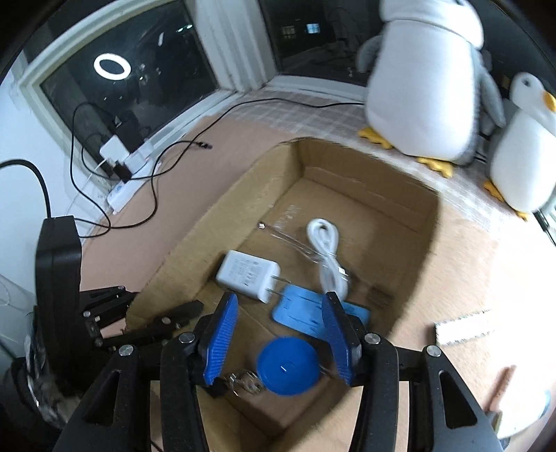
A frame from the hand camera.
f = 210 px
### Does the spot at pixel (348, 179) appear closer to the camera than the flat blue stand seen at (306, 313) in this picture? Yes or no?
No.

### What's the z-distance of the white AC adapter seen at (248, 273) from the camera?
0.185 m.

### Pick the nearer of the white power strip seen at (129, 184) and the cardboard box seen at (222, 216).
The cardboard box.

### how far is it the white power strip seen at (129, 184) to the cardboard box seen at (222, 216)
0.277 m.

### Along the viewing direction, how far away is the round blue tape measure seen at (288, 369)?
0.144 m.

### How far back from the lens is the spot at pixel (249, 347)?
0.173 m.

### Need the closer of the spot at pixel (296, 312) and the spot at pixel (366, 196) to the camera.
The spot at pixel (296, 312).

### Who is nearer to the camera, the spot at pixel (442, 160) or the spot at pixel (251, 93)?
The spot at pixel (442, 160).

